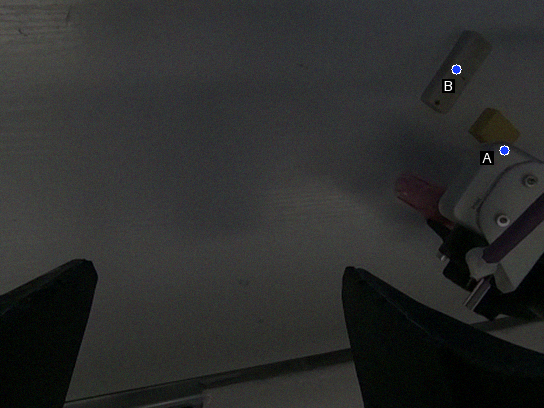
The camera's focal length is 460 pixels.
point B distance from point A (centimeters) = 13.8
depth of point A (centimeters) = 21.1
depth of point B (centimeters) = 32.8
